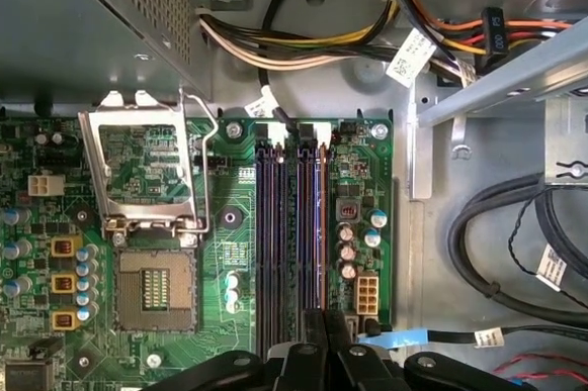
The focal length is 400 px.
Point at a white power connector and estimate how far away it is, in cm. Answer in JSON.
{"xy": [365, 296], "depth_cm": 19.2}
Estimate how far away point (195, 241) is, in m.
0.20
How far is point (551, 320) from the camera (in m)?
0.19
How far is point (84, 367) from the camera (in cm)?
20.4
